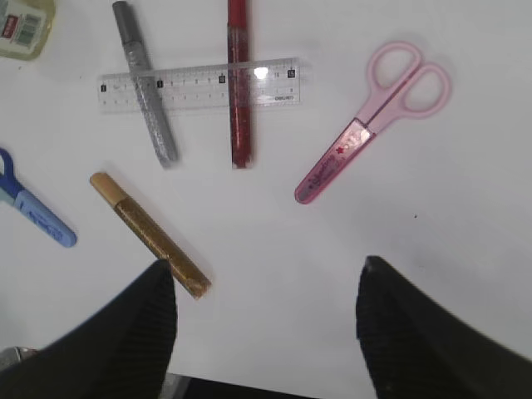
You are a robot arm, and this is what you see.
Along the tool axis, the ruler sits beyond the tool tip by 8 inches.
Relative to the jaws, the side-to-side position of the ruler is 2 inches left.
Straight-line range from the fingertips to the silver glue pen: 9 inches.
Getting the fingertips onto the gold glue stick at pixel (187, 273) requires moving 2 inches left, 5 inches down and 6 inches forward.
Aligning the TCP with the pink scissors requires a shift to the right.
